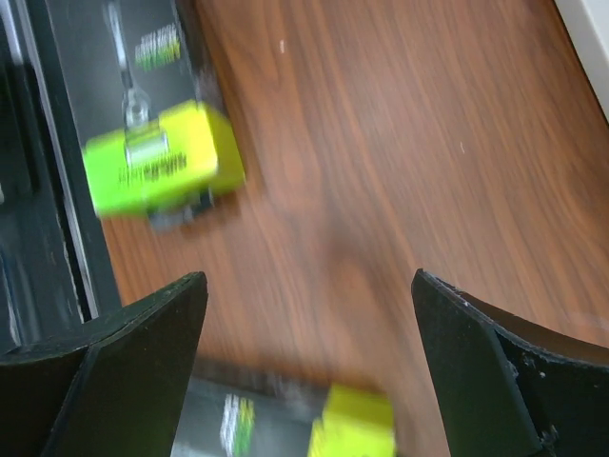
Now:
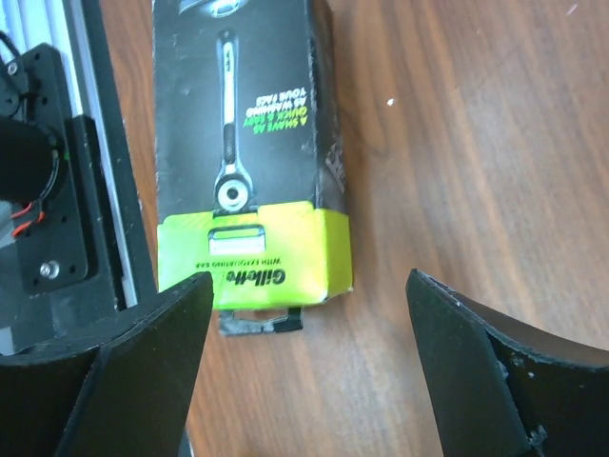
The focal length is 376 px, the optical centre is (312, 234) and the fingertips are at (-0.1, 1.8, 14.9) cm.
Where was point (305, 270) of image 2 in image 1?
[202, 153]
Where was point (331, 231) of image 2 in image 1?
[213, 121]
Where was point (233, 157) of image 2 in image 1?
[131, 83]
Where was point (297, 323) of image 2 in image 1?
[207, 203]
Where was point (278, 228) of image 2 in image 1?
[175, 127]
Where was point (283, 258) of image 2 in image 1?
[182, 147]
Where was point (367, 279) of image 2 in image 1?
[261, 178]
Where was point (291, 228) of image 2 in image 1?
[185, 125]
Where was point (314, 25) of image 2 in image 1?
out of view
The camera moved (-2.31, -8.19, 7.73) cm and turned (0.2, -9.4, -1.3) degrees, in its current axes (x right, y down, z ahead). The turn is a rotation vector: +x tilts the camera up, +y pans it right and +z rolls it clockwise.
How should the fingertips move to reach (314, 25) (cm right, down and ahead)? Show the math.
Same point in image 1: out of view, so can't triangulate
Estimated depth: about 19.0 cm
Right of the camera = (x - centre x) * depth / focal length = (314 - 312) * 19.0 / 376 = 0.1 cm
Down from the camera = (y - centre y) * depth / focal length = (25 - 234) * 19.0 / 376 = -10.6 cm
From the fingertips = (right, down, depth) - fingertips = (0.1, -10.6, 19.0) - (-0.1, 1.8, 14.9) = (0.2, -12.4, 4.1) cm
Between the fingers? no
